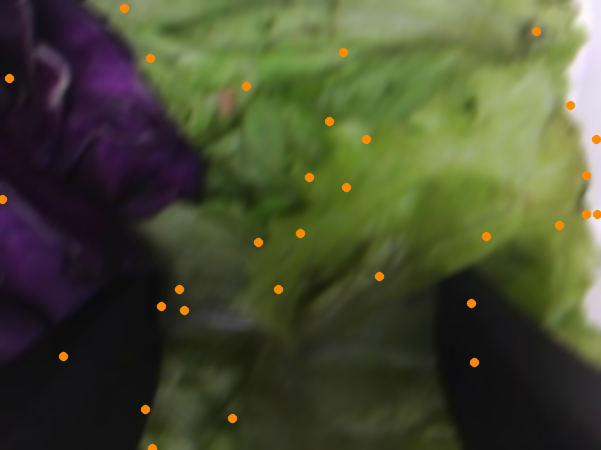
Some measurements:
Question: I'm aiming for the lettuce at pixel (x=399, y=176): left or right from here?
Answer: I'd say right.

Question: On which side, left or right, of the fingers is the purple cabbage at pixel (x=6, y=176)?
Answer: Left for the purple cabbage at pixel (x=6, y=176).

